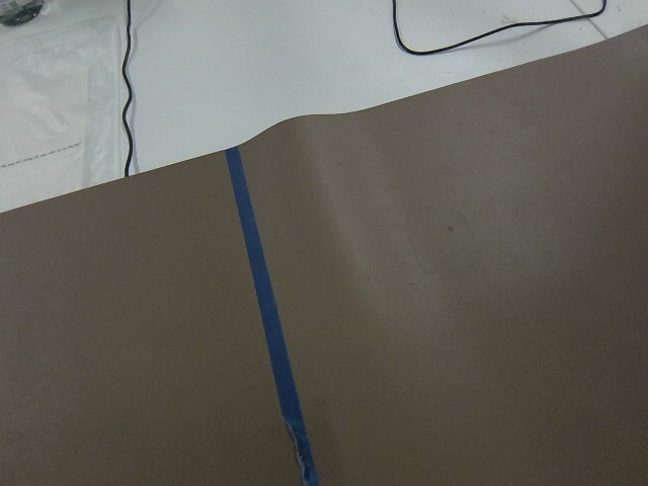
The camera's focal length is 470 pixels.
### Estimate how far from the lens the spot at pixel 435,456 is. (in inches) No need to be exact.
9 in

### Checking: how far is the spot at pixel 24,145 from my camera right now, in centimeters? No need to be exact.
52 cm

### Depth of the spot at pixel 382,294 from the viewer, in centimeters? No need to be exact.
28 cm

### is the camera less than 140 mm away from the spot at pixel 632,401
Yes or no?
No

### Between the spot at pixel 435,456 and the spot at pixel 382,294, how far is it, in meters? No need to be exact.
0.09 m

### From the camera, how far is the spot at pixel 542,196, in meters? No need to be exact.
0.30 m

